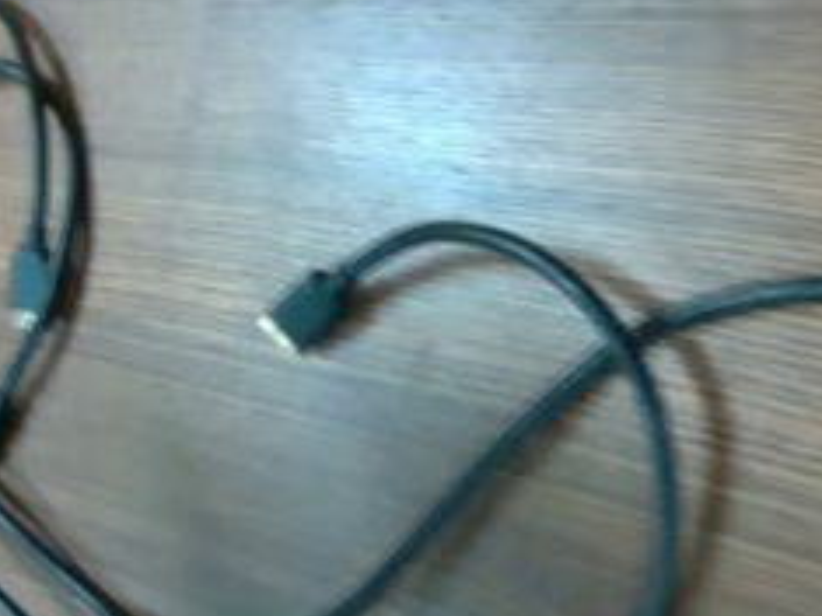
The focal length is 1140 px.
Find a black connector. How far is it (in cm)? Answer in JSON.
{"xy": [313, 309], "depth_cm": 31.2}
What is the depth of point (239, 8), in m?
0.343
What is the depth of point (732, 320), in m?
0.258
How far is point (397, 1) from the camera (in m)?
0.311
